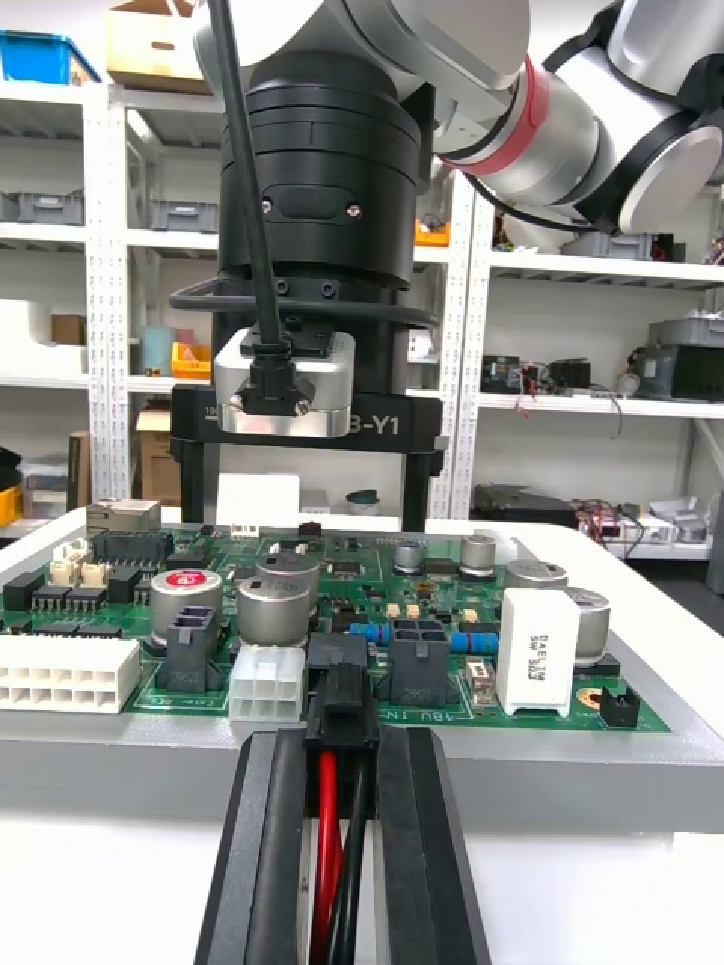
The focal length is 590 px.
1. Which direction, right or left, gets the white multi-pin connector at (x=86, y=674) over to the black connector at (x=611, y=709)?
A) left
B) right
B
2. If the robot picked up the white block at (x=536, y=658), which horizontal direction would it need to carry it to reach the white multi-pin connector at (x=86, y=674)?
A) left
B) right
A
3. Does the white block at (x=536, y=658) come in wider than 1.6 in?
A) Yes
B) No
B
